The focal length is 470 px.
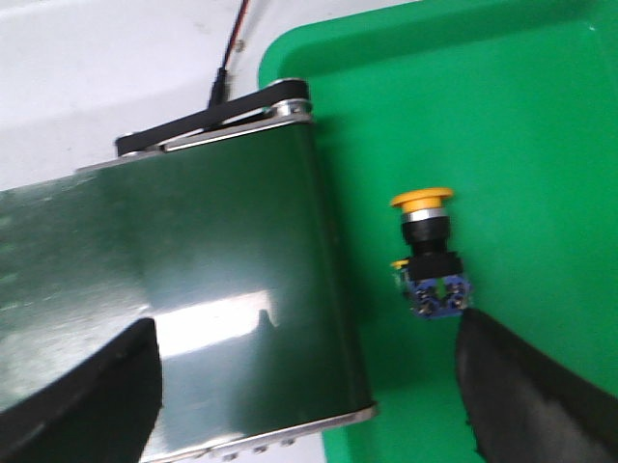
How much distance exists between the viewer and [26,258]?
247 mm

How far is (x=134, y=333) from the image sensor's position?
4.04 inches

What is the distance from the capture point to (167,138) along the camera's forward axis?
27.7 cm

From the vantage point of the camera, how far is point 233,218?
249 millimetres

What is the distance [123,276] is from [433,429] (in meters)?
0.200

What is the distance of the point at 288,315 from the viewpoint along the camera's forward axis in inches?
9.39

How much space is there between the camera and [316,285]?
9.50 inches

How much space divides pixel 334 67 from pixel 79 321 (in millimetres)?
225

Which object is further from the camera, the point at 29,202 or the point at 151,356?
the point at 29,202

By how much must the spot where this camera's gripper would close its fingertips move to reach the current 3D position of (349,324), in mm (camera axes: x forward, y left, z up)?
(122, -19, -20)

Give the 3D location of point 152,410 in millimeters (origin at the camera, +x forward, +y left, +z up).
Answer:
(104, 33, -41)

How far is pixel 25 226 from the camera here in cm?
25.0

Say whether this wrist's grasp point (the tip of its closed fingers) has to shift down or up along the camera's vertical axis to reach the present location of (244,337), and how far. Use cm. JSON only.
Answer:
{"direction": "down", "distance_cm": 2.6}

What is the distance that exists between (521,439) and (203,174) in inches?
7.99

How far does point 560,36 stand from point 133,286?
328mm

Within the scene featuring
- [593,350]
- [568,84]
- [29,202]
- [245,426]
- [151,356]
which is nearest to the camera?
[151,356]

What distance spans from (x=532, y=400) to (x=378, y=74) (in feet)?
0.943

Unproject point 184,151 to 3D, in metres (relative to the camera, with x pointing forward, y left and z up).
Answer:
(0.256, 0.065, 0.037)

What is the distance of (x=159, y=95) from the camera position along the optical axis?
338 millimetres

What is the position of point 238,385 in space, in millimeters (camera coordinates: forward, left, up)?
(232, 33, -80)

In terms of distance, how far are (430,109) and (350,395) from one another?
0.200 metres

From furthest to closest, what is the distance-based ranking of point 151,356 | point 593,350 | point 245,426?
point 593,350, point 245,426, point 151,356

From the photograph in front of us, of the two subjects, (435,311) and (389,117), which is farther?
(389,117)

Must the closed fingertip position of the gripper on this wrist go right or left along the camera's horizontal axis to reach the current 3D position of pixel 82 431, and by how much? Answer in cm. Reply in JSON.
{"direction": "left", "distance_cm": 3.8}

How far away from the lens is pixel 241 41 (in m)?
0.346

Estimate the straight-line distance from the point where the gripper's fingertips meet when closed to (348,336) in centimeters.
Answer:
12.4
